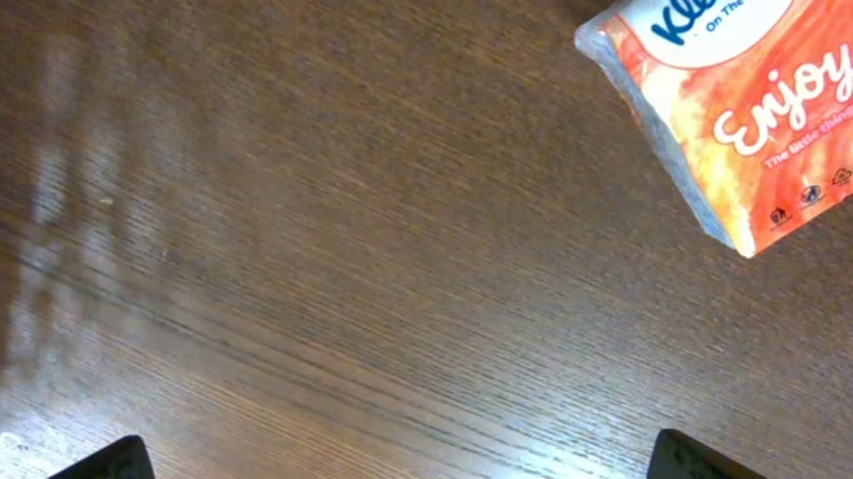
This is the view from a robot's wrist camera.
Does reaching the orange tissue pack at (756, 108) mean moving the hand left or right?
I'm going with right.

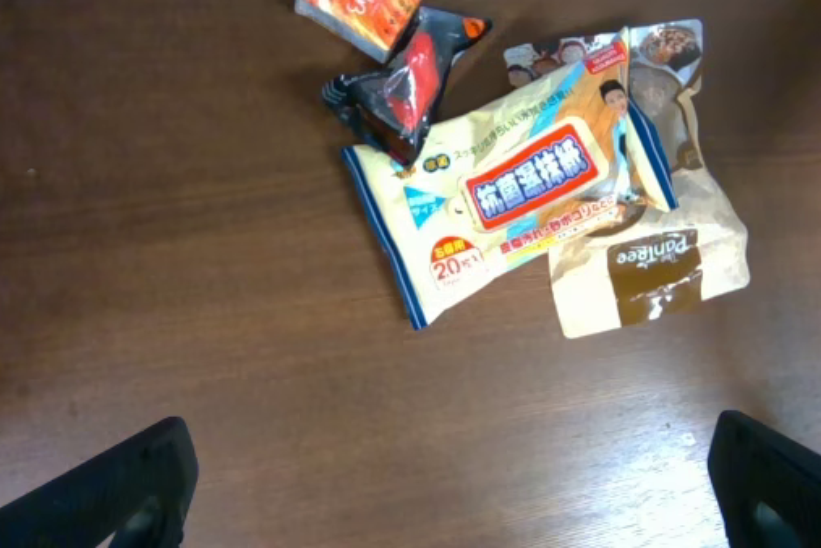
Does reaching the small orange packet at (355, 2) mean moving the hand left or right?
I'm going with left.

